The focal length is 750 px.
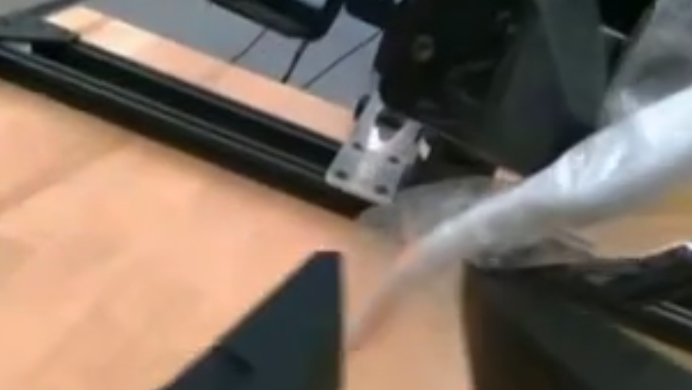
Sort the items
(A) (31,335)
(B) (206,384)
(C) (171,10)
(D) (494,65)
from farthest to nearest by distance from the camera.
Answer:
(C) (171,10) → (A) (31,335) → (D) (494,65) → (B) (206,384)

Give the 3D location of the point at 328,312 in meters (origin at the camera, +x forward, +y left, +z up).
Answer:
(0.085, 0.002, -0.013)

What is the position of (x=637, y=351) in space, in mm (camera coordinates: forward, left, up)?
(75, -28, -15)

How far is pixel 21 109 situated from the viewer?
52.5 cm

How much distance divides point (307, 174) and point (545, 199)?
0.45 meters

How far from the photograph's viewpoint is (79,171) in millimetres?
483

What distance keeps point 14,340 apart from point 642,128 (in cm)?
33.5

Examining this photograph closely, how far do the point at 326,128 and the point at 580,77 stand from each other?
20.74 inches

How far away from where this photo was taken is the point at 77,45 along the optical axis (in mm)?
597

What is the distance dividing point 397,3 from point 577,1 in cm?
5.5

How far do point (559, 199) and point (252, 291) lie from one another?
35.6cm

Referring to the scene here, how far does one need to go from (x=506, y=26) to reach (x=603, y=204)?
0.07m

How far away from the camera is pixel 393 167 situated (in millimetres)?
559

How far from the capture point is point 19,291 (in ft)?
1.25

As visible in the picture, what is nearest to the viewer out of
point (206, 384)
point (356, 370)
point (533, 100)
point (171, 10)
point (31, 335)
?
point (206, 384)

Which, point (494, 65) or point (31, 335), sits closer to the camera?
point (494, 65)

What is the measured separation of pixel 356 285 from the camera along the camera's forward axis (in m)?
0.47

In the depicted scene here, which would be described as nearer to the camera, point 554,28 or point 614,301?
point 554,28

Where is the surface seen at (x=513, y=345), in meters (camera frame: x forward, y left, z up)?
(0.085, -0.019, -0.017)

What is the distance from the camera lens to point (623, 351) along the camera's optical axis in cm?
7.5

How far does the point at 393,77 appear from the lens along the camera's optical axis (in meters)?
0.17

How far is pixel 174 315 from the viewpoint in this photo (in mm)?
400

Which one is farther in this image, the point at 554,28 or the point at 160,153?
the point at 160,153
